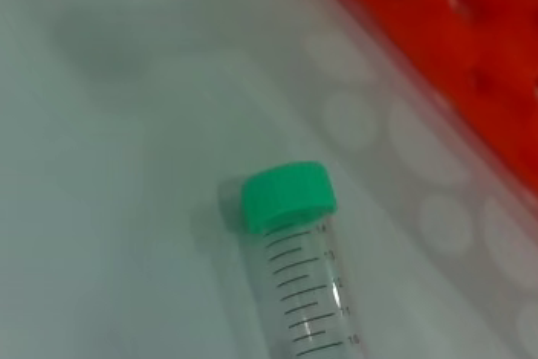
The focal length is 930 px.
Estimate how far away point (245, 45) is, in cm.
24.1
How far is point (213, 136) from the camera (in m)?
0.226
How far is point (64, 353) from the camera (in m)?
0.192
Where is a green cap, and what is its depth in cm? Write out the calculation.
Pixel: (283, 196)
Endpoints: (242, 206), (331, 184)
Apparent size = √((331 - 242)² + (206 - 184)²) = 92 px
Physical size ≈ 2.1 cm
Depth = focal length · physical size / apparent size = 930 · 2.1 / 92 = 21.2 cm
